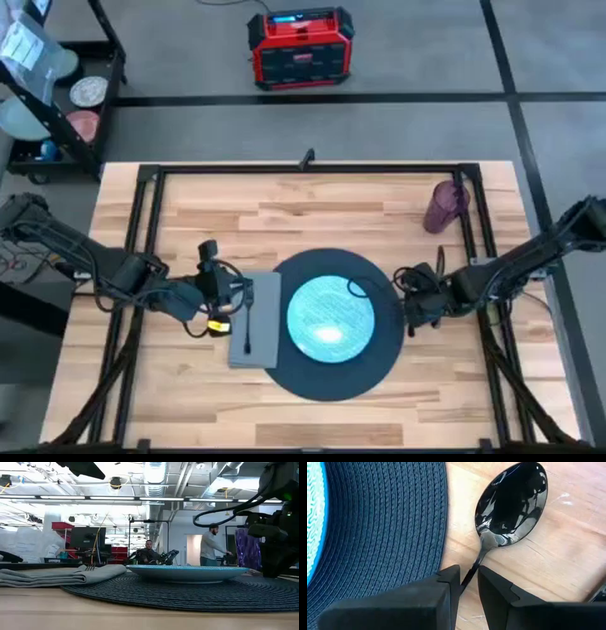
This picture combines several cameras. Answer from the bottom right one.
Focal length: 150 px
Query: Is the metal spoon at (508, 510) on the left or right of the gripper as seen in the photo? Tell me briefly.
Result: The lateral correction needed for the metal spoon at (508, 510) is to the right.
